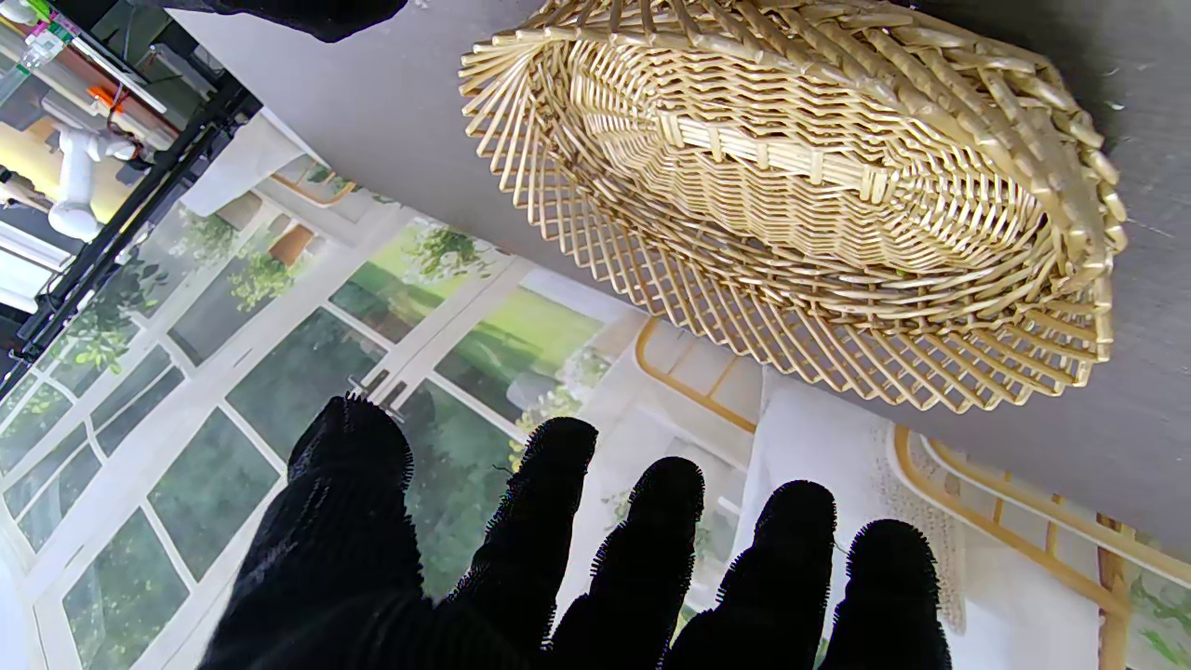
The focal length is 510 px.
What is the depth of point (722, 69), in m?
0.230
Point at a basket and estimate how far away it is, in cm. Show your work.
Pixel: (821, 170)
Edges: (469, 123), (1123, 248)
Size in the image = √((1123 - 469)² + (248 - 123)²) = 666 px
Physical size ≈ 29.9 cm
Depth = focal length · physical size / size in the image = 510 · 29.9 / 666 = 22.9 cm
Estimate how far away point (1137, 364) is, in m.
0.250
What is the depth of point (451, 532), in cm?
56.6
